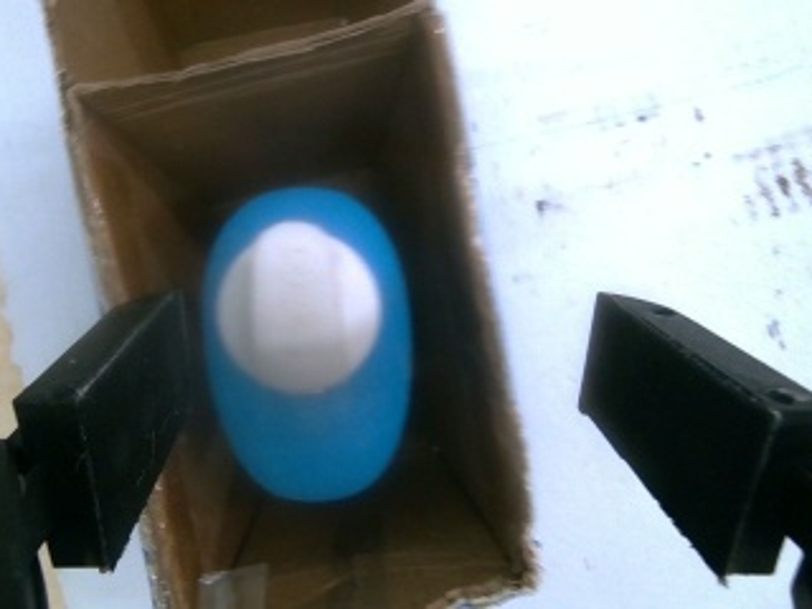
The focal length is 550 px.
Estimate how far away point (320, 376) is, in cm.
10.9
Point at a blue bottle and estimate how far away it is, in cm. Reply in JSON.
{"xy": [308, 343], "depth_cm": 10.5}
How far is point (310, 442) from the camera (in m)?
0.13
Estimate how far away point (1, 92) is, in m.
0.32
